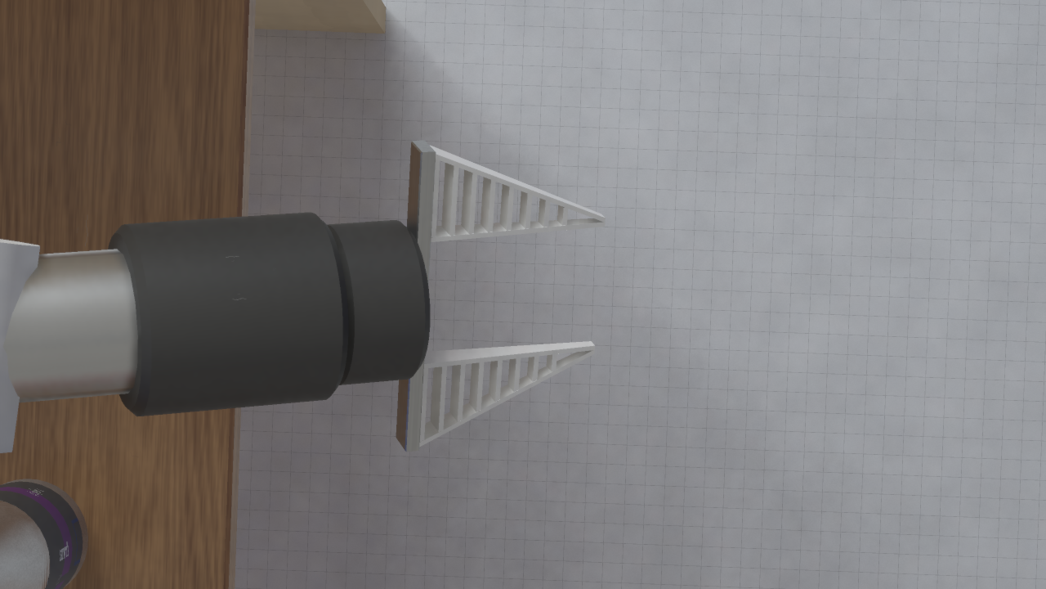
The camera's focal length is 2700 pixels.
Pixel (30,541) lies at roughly 107.6 cm from the camera.
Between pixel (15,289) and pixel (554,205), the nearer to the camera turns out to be pixel (15,289).
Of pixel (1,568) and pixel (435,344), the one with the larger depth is pixel (435,344).
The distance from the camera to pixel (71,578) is 117.9 cm.
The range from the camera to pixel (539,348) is 106.3 cm.
